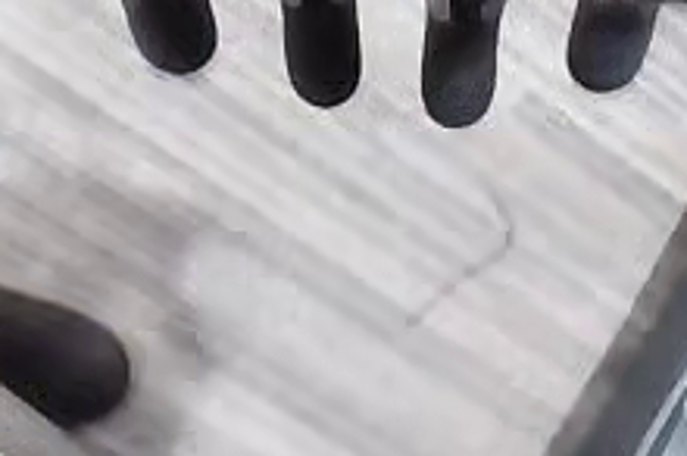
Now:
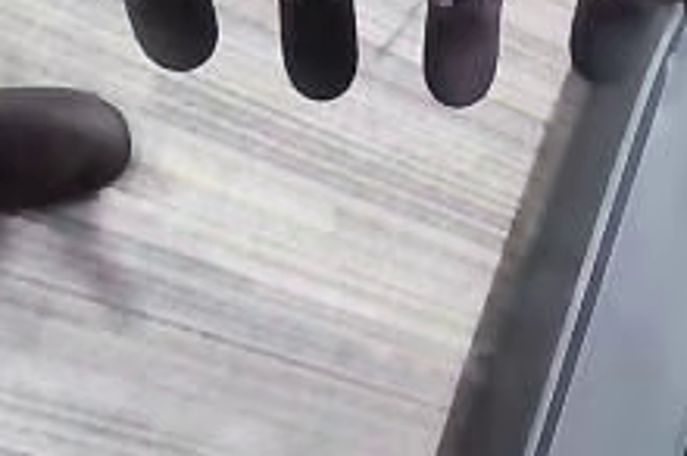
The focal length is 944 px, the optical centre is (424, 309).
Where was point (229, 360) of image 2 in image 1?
out of view
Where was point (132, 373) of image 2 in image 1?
out of view
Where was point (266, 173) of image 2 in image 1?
[269, 417]
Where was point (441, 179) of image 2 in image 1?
[445, 455]
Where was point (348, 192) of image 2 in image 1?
[347, 450]
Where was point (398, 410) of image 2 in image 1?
out of view
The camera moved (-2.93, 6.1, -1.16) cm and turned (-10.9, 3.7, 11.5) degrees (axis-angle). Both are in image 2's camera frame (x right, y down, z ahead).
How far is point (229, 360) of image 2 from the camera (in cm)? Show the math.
In image 1: out of view, so can't triangulate
Estimated depth ≈ 57.6 cm
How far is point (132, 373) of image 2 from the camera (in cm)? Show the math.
In image 1: out of view, so can't triangulate
Estimated depth ≈ 55.9 cm
